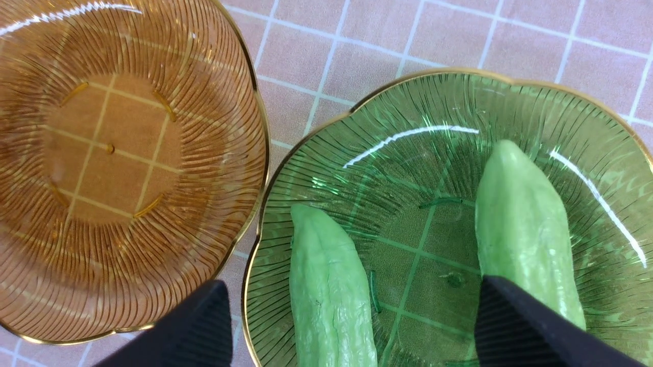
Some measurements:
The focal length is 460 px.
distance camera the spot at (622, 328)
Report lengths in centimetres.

27.2cm

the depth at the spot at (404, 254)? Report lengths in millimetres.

304mm

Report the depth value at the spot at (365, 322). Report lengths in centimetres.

26.2cm

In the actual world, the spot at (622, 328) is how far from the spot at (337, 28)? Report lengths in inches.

10.1in

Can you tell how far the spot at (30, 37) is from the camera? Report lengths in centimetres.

32.8cm

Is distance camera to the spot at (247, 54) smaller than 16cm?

nope

